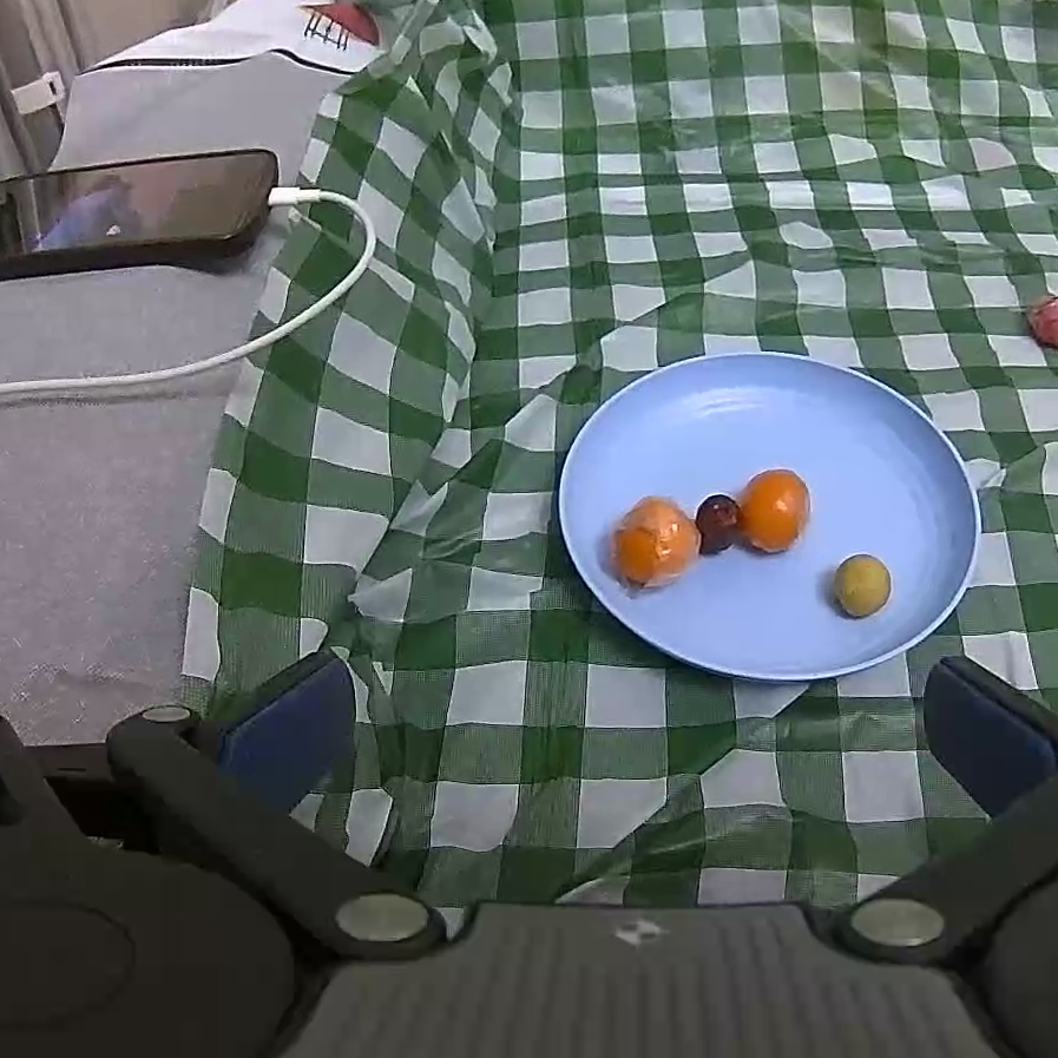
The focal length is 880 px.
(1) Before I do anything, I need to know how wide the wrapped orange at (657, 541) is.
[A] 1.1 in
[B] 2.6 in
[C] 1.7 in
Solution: C
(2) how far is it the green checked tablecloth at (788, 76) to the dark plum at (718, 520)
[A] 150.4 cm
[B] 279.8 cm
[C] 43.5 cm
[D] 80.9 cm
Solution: C
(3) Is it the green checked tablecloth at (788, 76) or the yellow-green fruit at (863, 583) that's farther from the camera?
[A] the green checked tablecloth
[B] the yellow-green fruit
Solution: A
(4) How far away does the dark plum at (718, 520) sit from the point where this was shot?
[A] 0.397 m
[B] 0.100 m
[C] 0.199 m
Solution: A
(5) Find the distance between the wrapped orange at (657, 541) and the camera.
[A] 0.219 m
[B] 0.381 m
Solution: B
